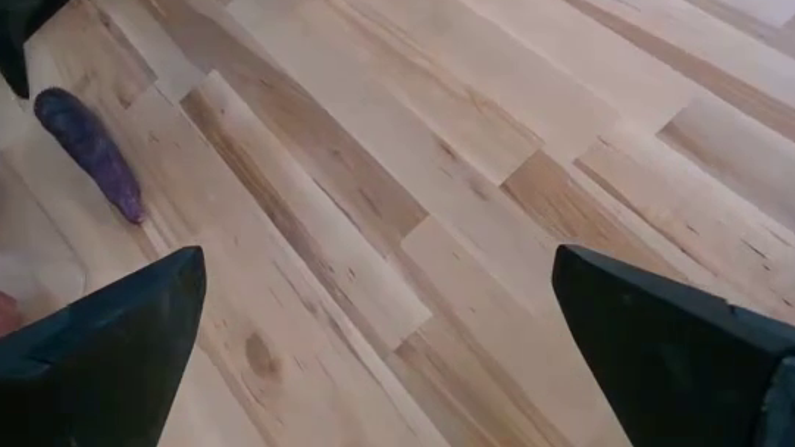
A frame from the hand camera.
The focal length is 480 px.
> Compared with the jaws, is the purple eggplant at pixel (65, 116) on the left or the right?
Left.
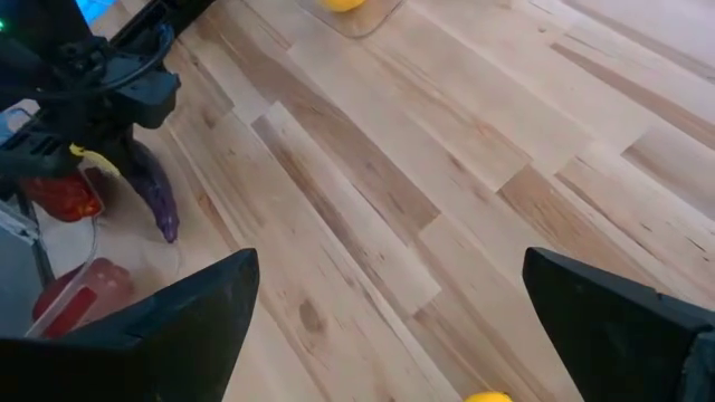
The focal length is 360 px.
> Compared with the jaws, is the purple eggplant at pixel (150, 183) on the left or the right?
Left.
